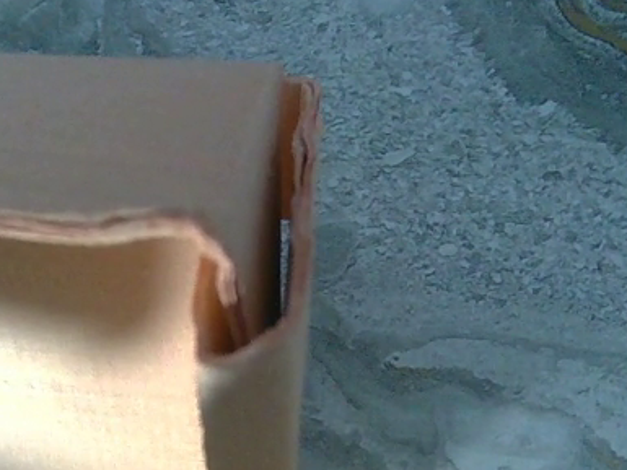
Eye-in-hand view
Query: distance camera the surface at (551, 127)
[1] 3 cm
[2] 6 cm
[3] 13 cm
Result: 3
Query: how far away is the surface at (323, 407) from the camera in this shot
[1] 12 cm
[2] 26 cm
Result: 1
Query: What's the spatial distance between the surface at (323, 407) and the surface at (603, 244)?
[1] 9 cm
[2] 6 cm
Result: 2
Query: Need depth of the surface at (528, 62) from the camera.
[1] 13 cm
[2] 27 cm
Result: 1
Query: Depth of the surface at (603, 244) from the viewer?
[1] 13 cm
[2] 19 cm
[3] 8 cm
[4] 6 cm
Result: 1
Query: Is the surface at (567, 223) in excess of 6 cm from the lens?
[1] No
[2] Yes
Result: 2
